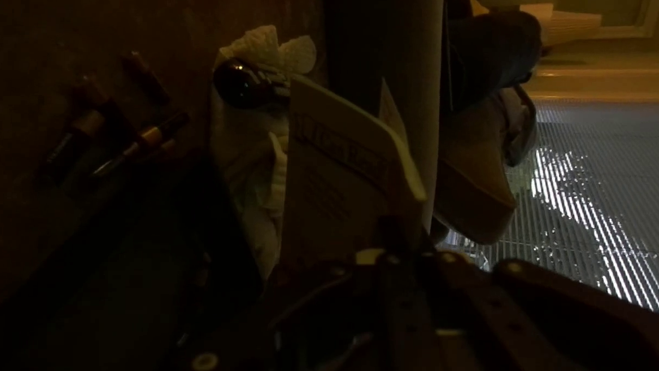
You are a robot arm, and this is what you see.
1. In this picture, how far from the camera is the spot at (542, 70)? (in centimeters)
400.9 cm
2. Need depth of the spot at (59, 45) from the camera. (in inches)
9.2 in
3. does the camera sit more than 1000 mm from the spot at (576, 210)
yes
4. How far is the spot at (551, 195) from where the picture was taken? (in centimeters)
183.1 cm
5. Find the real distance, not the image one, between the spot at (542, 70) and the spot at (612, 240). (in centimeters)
303.7 cm
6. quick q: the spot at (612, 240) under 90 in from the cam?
yes
